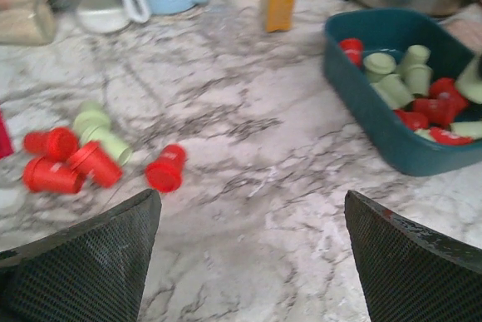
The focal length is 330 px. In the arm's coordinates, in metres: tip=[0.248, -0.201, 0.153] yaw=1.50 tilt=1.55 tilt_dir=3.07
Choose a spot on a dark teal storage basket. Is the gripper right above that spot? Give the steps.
Dark teal storage basket: pixel (380, 127)
Spot straight below the gripper: (234, 294)
Error right in the image ≈ 0.148 m
Error up in the image ≈ 0.159 m
Image right, in the arm's axes = (cos(yaw), sin(yaw)) = (cos(1.50), sin(1.50)) = (0.071, 0.997)
Image up, in the arm's axes = (-sin(yaw), cos(yaw)) = (-0.997, 0.071)
Move = error right · image right + error up · image up = 0.148 · (0.071, 0.997) + 0.159 · (-0.997, 0.071) = (-0.148, 0.159) m
Goal = tip + move = (0.248, -0.201) + (-0.148, 0.159) = (0.100, -0.042) m
Length of the move = √((-0.148)² + 0.159²) = 0.217 m
Lined up (within 0.02 m)? 0.217 ≥ 0.02, so no
